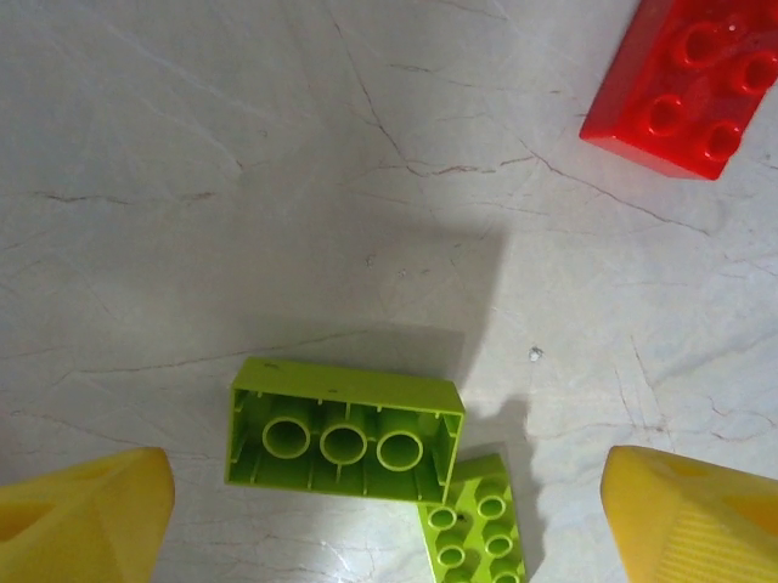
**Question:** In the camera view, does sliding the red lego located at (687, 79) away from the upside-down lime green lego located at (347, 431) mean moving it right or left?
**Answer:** Right.

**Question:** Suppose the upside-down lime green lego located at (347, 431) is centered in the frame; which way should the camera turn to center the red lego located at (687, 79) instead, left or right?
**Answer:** Right.

